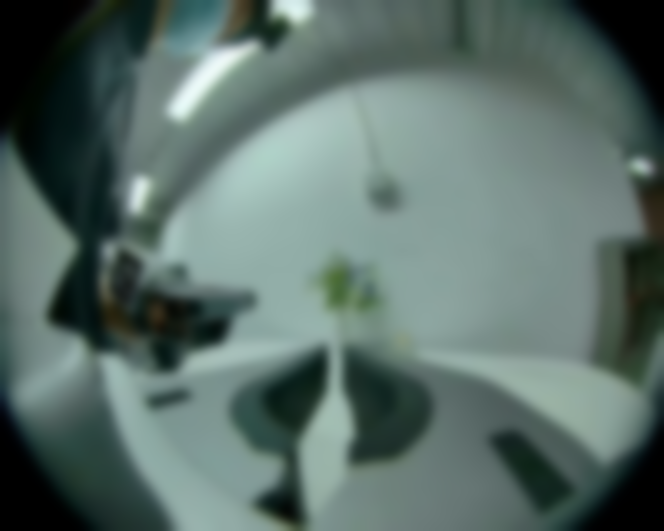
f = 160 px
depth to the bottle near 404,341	0.340 m
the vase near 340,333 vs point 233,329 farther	point 233,329
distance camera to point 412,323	0.464 m
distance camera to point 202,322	0.177 m
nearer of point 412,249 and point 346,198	point 412,249
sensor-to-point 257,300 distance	0.771 m
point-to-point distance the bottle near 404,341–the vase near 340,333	0.219 m
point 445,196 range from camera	0.444 m
